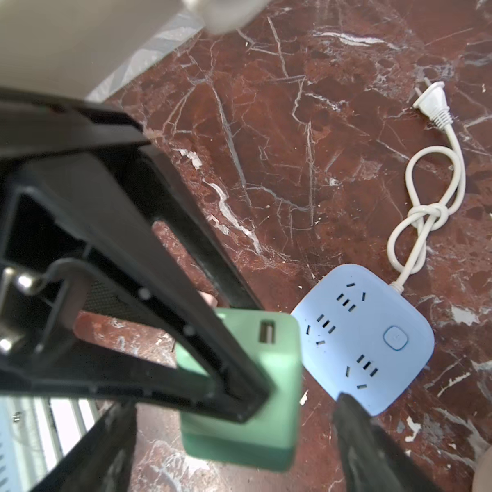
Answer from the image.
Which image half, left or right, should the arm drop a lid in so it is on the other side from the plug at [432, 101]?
Left.

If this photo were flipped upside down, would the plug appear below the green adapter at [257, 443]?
Yes.

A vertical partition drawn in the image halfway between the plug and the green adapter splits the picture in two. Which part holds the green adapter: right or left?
Left.

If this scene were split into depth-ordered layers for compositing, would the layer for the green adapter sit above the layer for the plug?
Yes.

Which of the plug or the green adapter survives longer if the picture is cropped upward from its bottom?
The plug.

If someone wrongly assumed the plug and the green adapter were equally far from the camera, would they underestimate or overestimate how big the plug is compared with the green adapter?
Underestimate.

